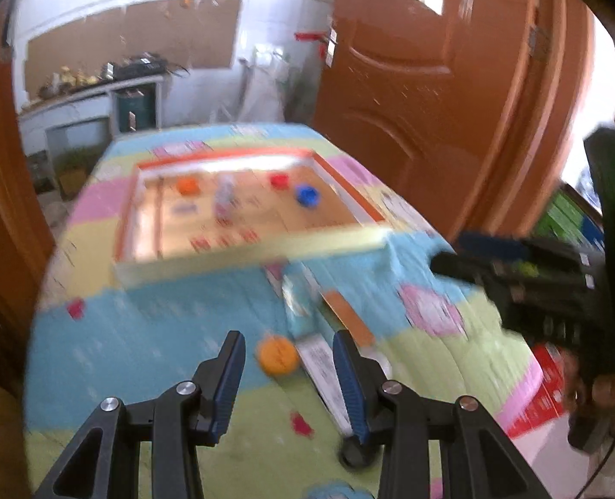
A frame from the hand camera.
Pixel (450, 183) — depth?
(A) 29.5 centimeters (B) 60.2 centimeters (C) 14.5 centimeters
(B) 60.2 centimeters
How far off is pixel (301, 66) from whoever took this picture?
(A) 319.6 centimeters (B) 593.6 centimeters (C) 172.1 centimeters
(C) 172.1 centimeters
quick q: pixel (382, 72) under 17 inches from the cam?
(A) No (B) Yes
(A) No
